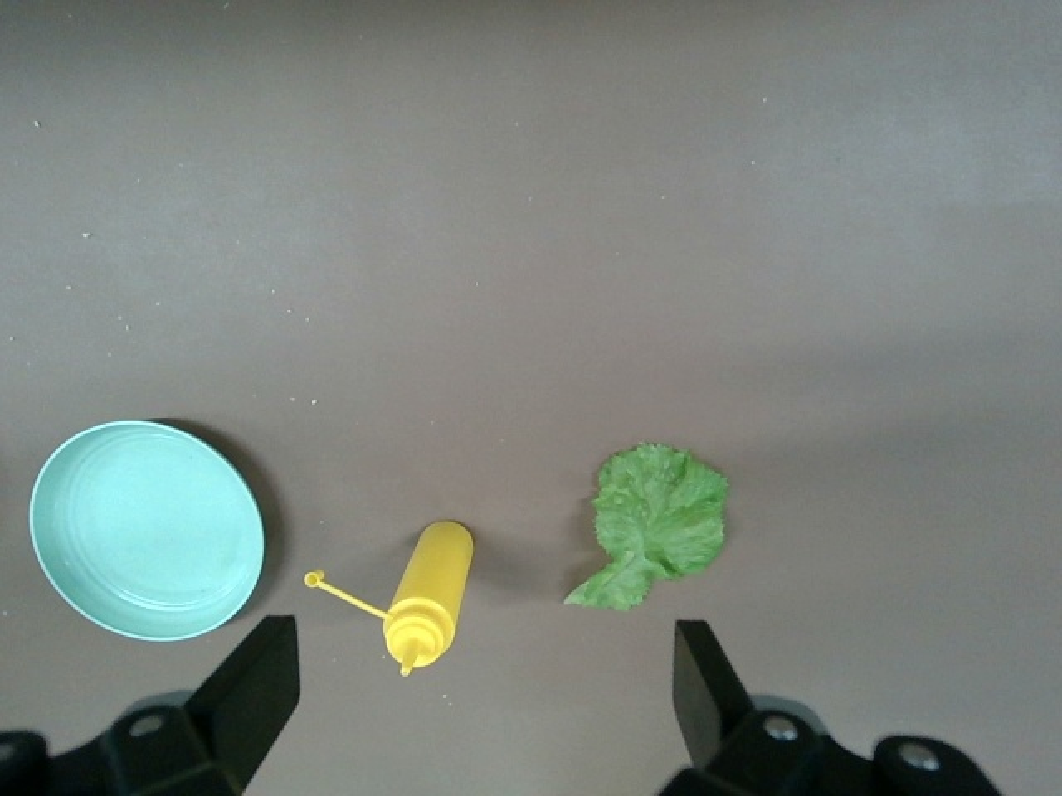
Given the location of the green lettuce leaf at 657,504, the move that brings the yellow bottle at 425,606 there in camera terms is 17.5 cm to the right, 4.8 cm up and 11.6 cm forward.
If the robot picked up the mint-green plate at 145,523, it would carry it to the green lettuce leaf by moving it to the right in the frame.
